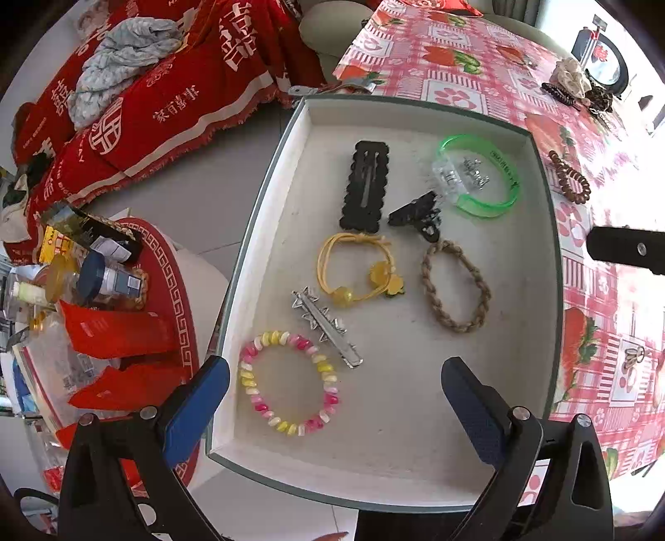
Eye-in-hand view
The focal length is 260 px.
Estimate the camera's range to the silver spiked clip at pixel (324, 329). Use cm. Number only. 16
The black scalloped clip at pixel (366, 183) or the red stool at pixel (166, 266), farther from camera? red stool
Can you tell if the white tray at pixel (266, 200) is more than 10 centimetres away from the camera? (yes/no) Yes
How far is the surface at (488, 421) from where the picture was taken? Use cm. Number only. 6
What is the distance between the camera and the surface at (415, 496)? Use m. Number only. 0.11
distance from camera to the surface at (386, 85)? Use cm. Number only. 22
